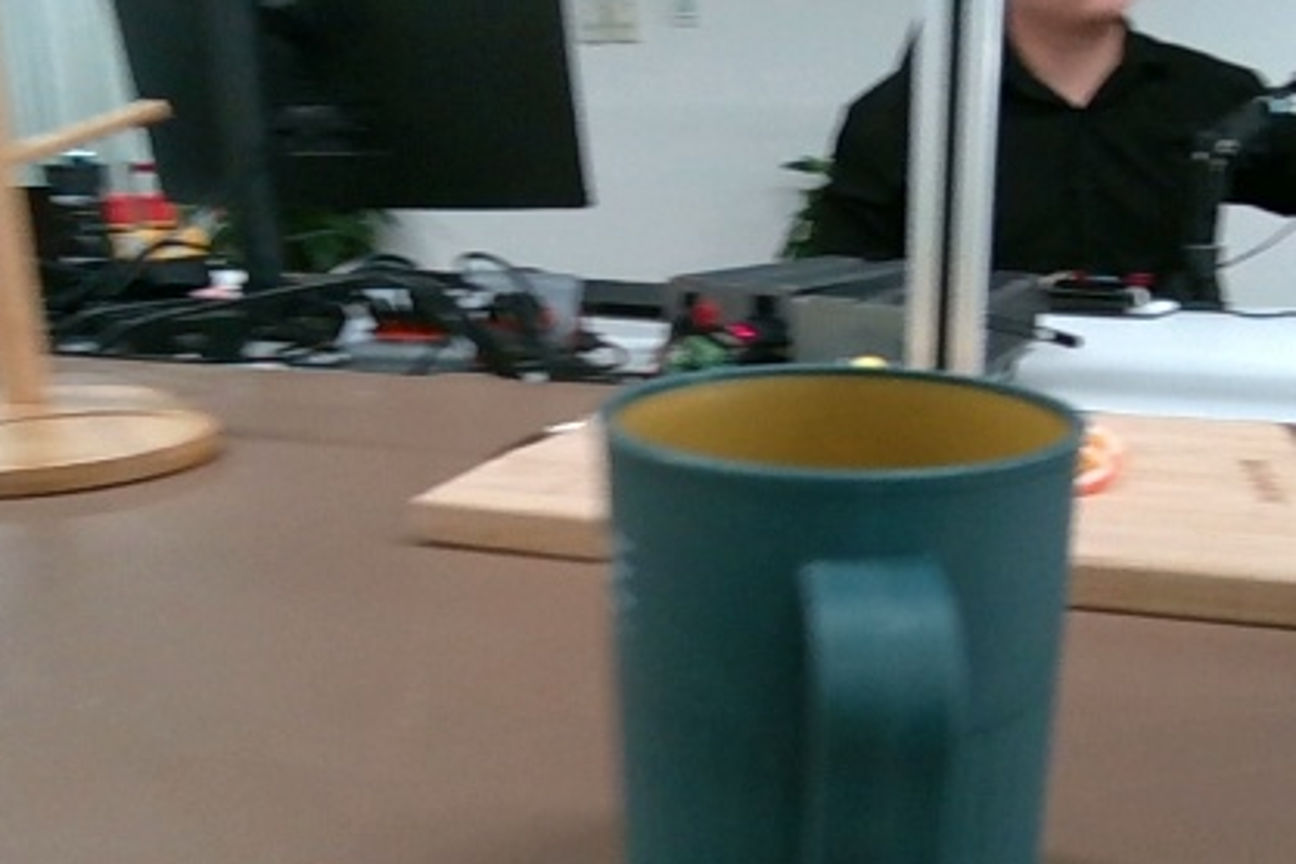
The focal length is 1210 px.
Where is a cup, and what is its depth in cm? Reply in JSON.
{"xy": [840, 533], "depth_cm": 16.5}
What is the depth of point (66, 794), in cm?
26.6
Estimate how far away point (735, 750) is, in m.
0.180
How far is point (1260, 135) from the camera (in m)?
1.336
